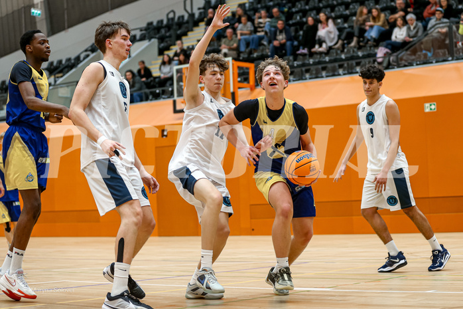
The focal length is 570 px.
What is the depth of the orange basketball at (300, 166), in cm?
421.5
